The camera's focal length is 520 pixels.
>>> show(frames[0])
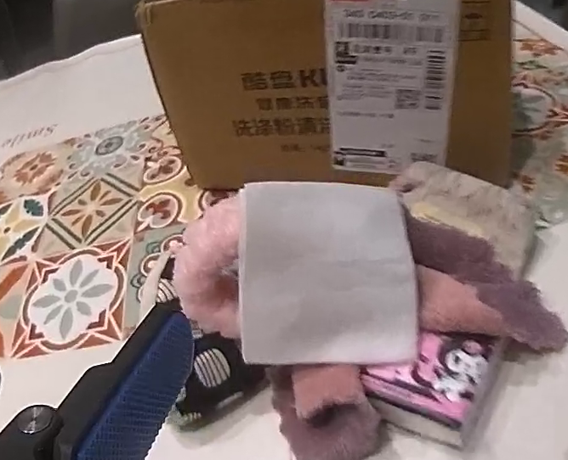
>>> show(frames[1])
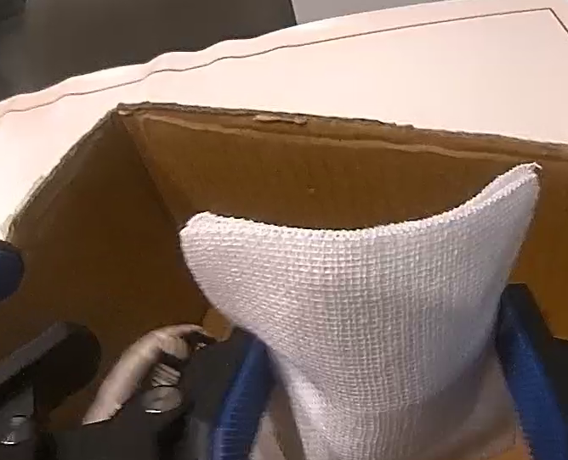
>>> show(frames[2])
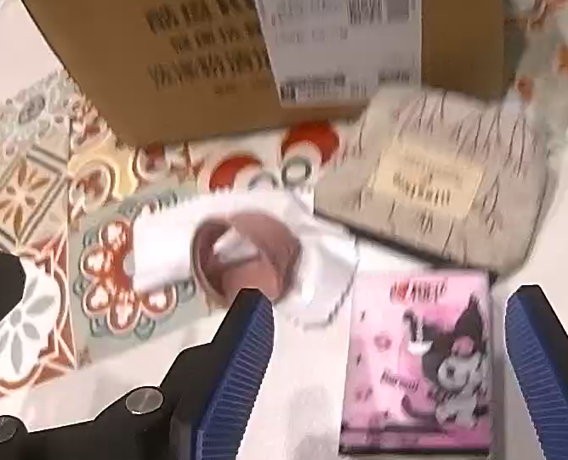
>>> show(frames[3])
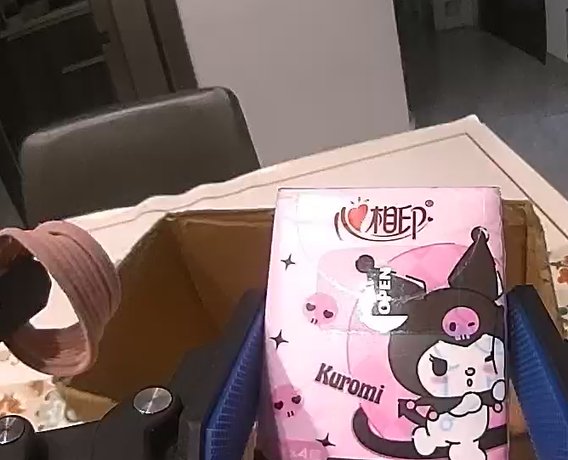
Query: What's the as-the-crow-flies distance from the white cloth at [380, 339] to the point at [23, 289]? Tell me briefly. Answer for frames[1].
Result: About 160 mm.
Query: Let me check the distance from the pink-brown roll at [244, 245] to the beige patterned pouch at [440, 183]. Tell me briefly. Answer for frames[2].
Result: roughly 93 mm
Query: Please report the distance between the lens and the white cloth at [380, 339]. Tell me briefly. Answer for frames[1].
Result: That's 91 mm.
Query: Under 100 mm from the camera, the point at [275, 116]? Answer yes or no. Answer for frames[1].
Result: no
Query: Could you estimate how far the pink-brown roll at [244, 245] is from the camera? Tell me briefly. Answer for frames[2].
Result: 241 mm from the camera.
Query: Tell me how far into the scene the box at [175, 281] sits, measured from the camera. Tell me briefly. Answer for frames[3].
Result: Somewhere near 345 mm.
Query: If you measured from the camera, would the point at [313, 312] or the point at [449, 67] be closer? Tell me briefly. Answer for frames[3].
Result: The point at [313, 312], by the look of it.
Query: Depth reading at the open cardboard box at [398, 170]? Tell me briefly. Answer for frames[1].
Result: Looks like 180 mm.
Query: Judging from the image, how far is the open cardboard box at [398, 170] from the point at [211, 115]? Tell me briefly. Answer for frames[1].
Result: 77 mm or so.
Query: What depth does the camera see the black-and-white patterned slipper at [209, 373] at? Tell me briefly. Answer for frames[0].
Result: 236 mm.
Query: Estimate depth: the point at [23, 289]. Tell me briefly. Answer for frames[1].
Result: Maybe 193 mm.
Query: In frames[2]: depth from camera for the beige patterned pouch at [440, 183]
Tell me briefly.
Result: 223 mm from the camera.
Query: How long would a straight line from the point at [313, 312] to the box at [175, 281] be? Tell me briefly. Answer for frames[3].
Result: About 250 mm, straight-line.
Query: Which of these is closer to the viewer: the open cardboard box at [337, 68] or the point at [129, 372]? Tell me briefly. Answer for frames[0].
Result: The closer one is the point at [129, 372].
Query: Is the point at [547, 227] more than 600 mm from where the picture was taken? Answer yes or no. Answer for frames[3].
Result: no
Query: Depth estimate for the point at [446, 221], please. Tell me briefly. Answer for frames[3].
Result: The camera is 106 mm from the point at [446, 221].
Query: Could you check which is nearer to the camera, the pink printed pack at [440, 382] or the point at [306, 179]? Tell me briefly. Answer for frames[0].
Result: The pink printed pack at [440, 382] is nearer.
